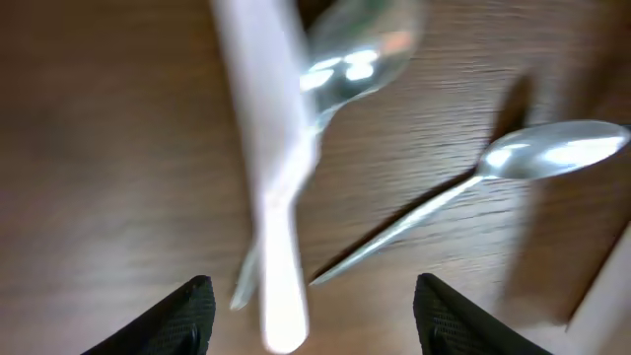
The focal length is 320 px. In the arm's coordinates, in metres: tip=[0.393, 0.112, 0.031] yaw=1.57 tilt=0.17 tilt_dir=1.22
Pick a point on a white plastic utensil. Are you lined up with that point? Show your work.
White plastic utensil: at (259, 31)
Where the gripper would land: (298, 212)
Offset right in the picture ~ -0.011 m
Offset up in the picture ~ 0.068 m
Picture right, in the arm's axes = (cos(yaw), sin(yaw)) = (cos(1.57), sin(1.57)) = (0.001, 1.000)
Picture up, in the arm's axes = (-sin(yaw), cos(yaw)) = (-1.000, 0.001)
Move = offset right * picture right + offset up * picture up = -0.011 * (0.001, 1.000) + 0.068 * (-1.000, 0.001) = (-0.068, -0.011) m
Target = tip + move = (0.393, 0.112) + (-0.068, -0.011) = (0.325, 0.101) m
Length of the move = sqrt((-0.068)**2 + (-0.011)**2) = 0.069 m
Lined up (within 0.02 m)? 0.069 >= 0.02, so no
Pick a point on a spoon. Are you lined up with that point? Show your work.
Spoon: at (546, 151)
Where the gripper would land: (298, 212)
Offset right in the picture ~ 0.091 m
Offset up in the picture ~ 0.029 m
Picture right, in the arm's axes = (cos(yaw), sin(yaw)) = (cos(1.57), sin(1.57)) = (0.001, 1.000)
Picture up, in the arm's axes = (-sin(yaw), cos(yaw)) = (-1.000, 0.001)
Move = offset right * picture right + offset up * picture up = 0.091 * (0.001, 1.000) + 0.029 * (-1.000, 0.001) = (-0.029, 0.091) m
Target = tip + move = (0.393, 0.112) + (-0.029, 0.091) = (0.364, 0.203) m
Length of the move = sqrt((-0.029)**2 + 0.091**2) = 0.096 m
Lined up (within 0.02 m)? 0.096 >= 0.02, so no
